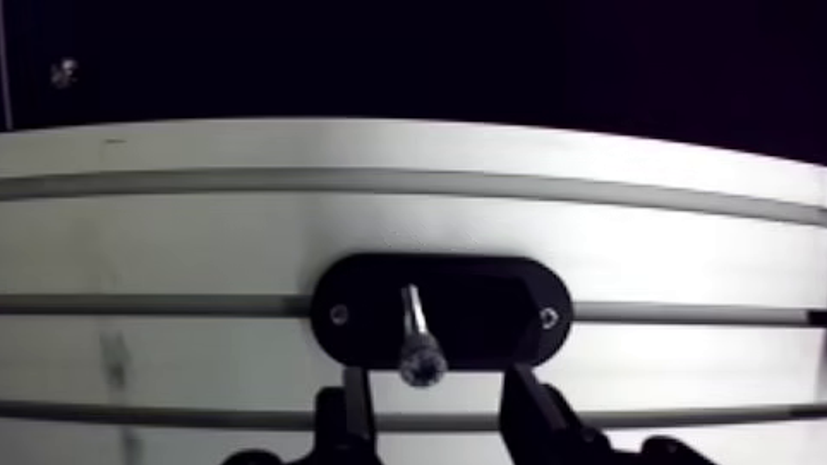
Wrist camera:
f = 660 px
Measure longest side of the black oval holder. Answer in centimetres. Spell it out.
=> Ten centimetres.
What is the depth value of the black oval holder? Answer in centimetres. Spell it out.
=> Twenty-five centimetres.
